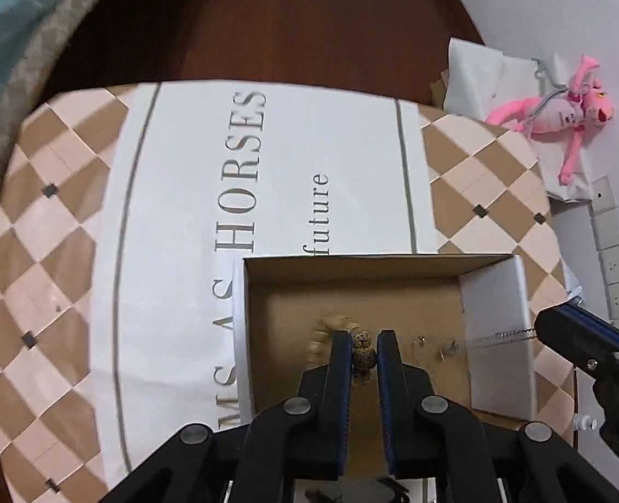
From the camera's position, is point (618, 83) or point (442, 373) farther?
point (618, 83)

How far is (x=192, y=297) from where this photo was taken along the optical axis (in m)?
0.223

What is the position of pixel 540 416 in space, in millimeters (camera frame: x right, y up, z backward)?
(217, -164, -239)

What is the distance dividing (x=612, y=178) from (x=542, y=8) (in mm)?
567

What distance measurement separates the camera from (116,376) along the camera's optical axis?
7.80 inches

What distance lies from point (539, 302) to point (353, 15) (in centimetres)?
111.6

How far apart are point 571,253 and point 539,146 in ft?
0.988

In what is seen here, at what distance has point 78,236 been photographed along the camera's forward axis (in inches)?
8.51

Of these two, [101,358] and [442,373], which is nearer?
[101,358]

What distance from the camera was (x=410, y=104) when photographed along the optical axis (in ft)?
0.982

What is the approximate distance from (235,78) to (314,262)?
31.77 inches

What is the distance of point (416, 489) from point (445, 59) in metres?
1.232

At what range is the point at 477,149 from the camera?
30.1cm

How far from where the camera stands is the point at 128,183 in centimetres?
23.3

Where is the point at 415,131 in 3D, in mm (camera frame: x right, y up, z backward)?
(98, 114, -291)

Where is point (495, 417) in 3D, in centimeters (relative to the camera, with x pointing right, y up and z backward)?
(13.3, -12.4, -19.7)

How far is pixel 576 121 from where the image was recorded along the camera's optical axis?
0.558 meters

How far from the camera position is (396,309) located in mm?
243

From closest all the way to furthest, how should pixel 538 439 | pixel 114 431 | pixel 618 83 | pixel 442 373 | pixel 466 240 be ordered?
pixel 538 439, pixel 114 431, pixel 442 373, pixel 466 240, pixel 618 83

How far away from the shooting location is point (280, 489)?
2.02 inches

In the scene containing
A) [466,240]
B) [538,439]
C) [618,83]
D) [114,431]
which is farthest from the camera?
[618,83]

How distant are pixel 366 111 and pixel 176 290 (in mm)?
222
